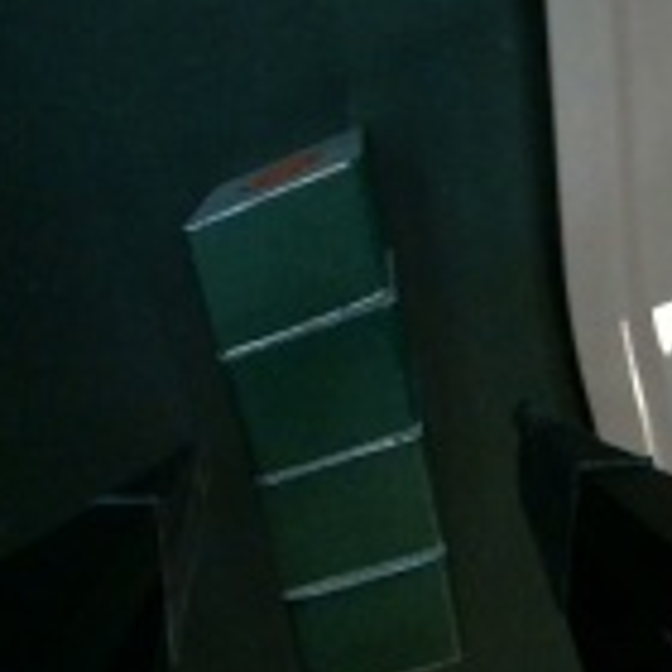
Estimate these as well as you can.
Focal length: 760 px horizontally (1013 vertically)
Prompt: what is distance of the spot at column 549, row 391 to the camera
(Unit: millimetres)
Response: It's 211 millimetres away.

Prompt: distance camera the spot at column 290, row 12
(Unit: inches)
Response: Approximately 7.6 inches.

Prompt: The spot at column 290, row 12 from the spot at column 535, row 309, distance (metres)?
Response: Straight line: 0.088 metres.

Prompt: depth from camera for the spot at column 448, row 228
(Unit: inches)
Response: It's roughly 7.9 inches from the lens.

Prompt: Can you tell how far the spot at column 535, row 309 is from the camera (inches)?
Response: About 8.1 inches.

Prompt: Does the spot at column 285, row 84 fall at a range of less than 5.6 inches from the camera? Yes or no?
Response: No.

